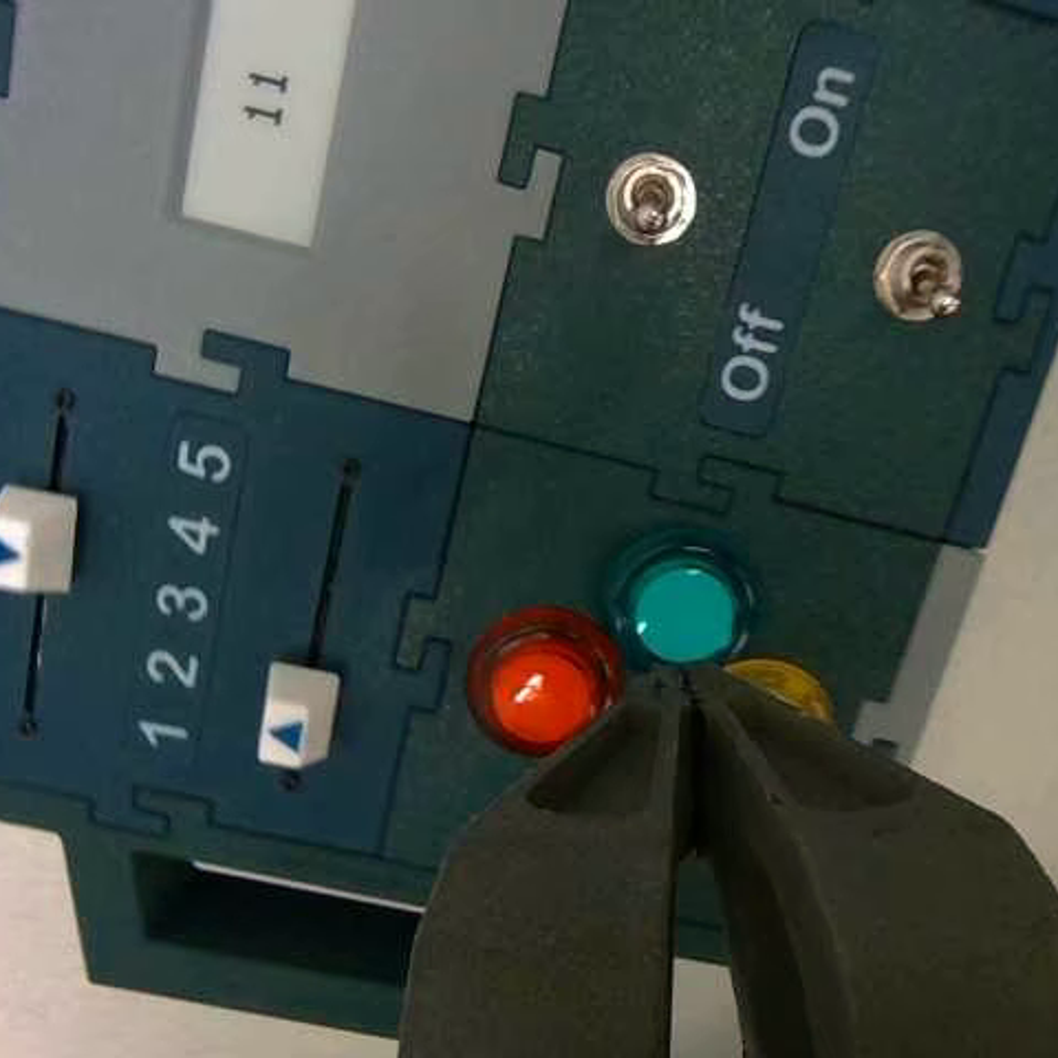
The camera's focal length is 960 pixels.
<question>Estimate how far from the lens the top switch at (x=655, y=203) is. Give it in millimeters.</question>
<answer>roughly 183 mm</answer>
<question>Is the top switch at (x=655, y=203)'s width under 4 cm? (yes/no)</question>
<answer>yes</answer>
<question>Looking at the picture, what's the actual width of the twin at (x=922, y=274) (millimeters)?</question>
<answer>roughly 17 mm</answer>
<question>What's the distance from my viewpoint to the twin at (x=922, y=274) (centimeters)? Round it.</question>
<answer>roughly 19 cm</answer>
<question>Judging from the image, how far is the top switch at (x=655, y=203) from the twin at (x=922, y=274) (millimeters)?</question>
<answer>roughly 54 mm</answer>
